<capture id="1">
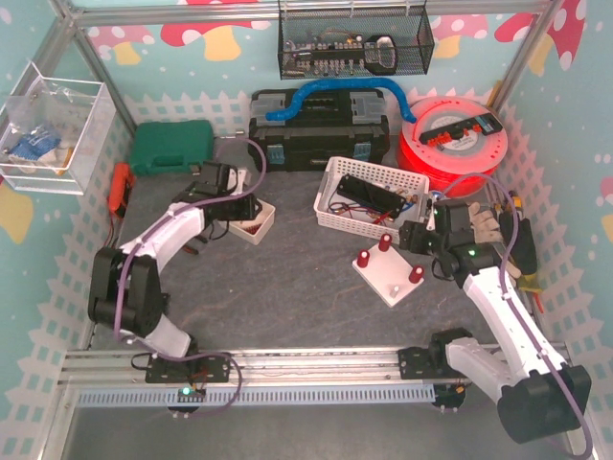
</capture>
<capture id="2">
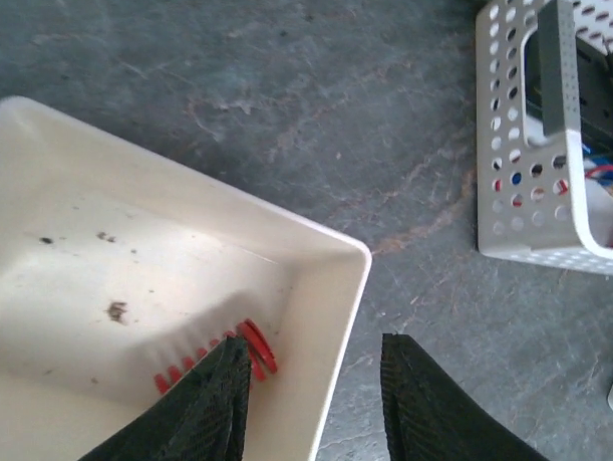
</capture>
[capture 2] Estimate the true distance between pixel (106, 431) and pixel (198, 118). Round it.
Estimated: 17cm.
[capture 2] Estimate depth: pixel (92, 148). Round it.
Looks like 15cm.
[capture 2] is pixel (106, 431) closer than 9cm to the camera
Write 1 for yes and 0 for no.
0
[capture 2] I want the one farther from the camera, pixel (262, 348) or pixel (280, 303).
That's pixel (280, 303).
